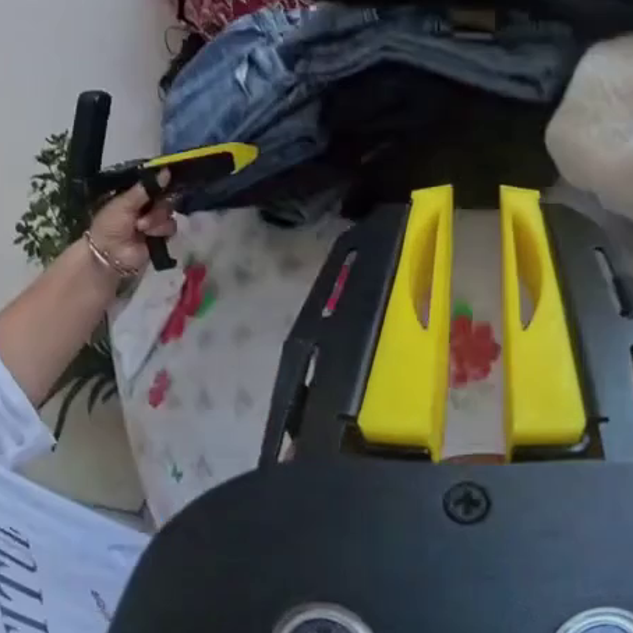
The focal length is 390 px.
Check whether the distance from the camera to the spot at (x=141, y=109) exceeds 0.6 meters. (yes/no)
yes

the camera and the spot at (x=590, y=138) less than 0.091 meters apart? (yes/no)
no

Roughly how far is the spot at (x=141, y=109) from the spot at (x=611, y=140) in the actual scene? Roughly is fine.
It comes to 1.51 meters.

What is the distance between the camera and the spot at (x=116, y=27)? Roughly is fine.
Close to 1.06 meters.

